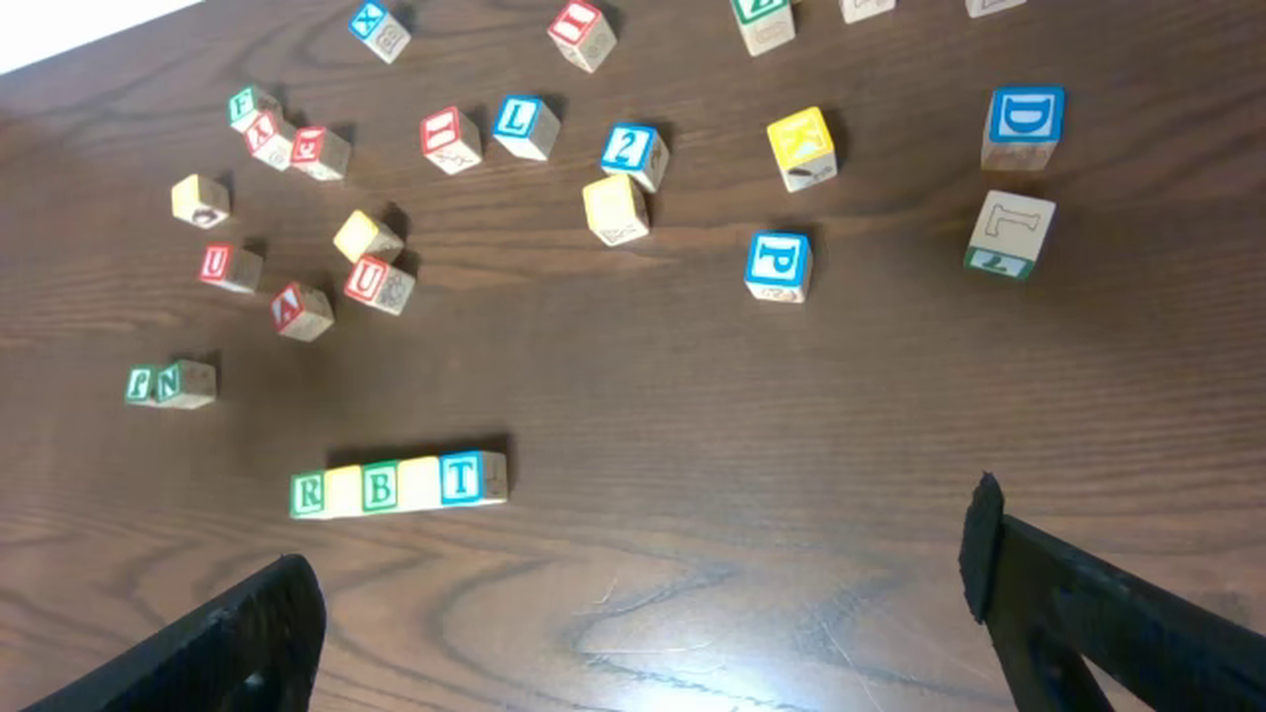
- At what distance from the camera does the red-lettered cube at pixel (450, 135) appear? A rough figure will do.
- Approx. 44cm
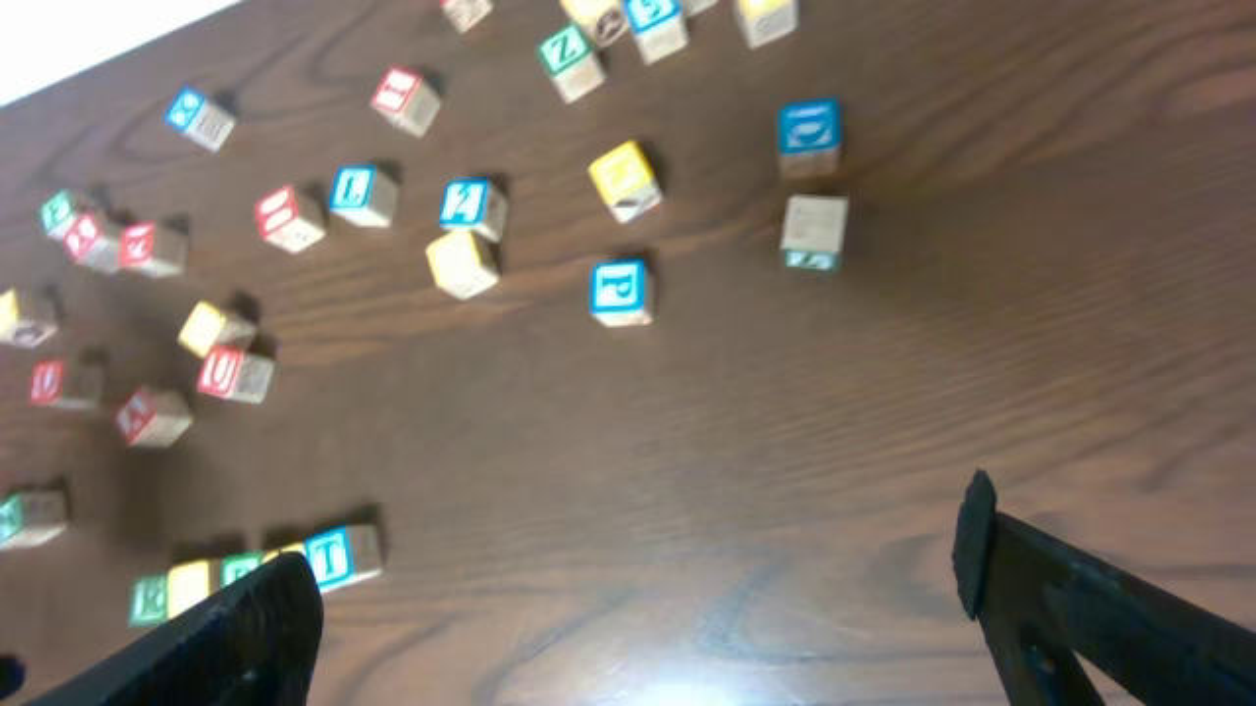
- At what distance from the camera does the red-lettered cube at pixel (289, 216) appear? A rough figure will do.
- Approx. 44cm
